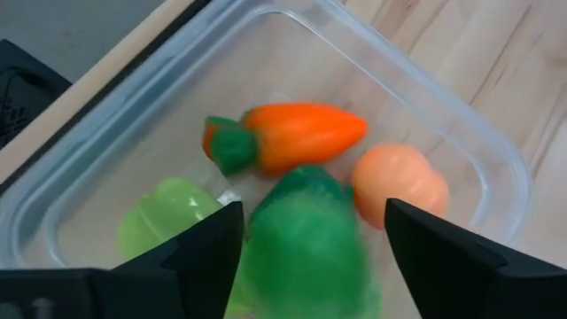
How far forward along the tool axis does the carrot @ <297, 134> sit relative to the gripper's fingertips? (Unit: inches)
Something like 1.7 in.
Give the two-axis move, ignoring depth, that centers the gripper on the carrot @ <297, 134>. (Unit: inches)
0.2 in left and 0.8 in up, then it's aligned.
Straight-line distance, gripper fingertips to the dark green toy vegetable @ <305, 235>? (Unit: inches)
0.4 in, roughly.
